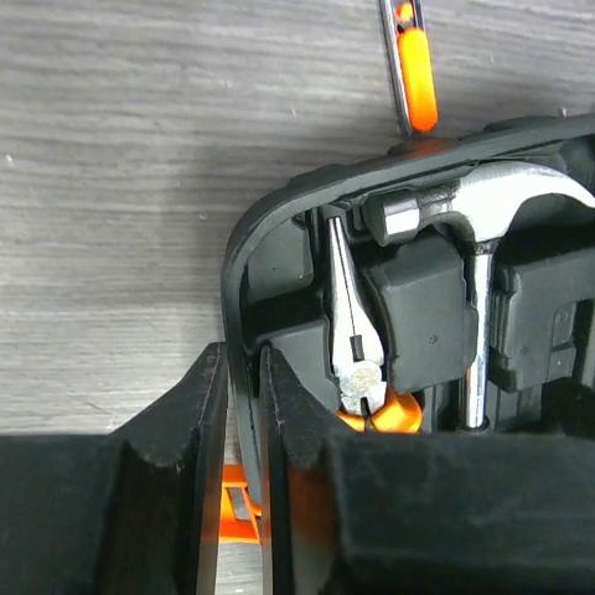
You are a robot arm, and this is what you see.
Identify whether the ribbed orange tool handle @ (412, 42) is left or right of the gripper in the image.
right

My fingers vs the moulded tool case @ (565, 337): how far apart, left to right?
right by 0.120 metres

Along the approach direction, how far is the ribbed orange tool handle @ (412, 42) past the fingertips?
0.065 metres

